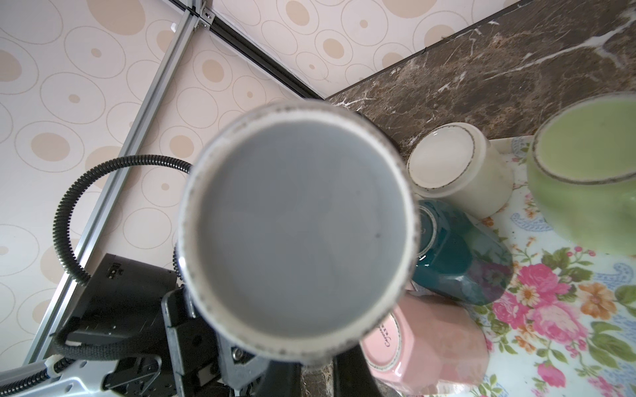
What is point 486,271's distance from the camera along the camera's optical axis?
193 mm

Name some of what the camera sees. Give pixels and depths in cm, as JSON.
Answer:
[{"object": "cream mug", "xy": [454, 172], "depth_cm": 21.6}]

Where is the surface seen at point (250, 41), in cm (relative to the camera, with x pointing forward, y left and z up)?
(65.4, 19.7, 42.9)

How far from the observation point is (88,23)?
500mm

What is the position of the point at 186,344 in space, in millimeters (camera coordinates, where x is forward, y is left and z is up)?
(140, 83, -87)

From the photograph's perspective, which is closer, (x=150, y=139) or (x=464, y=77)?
(x=464, y=77)

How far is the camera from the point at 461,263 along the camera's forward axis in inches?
7.11

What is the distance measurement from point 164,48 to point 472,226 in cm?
76.1

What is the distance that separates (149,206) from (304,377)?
0.692m

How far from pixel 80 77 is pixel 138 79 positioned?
0.341ft

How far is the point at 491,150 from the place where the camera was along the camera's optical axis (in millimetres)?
213

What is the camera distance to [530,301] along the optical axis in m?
0.203

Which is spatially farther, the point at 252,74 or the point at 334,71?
the point at 252,74

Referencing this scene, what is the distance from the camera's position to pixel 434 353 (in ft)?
0.567

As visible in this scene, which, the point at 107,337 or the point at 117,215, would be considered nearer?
the point at 107,337

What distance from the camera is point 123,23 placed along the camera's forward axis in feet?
1.740

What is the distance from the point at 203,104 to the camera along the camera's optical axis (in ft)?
2.077

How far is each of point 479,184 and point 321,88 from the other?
63.4 cm
